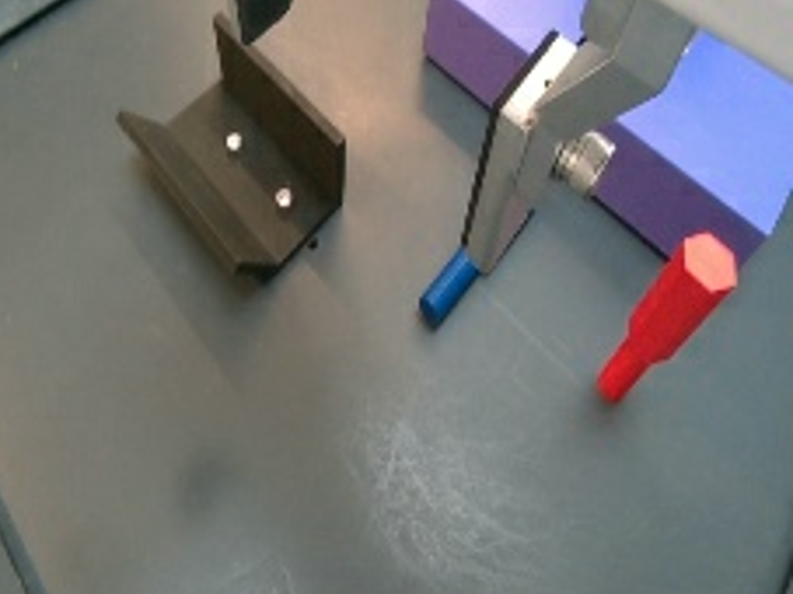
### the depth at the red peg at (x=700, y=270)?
about 22.2 cm

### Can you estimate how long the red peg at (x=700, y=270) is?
about 9.6 cm

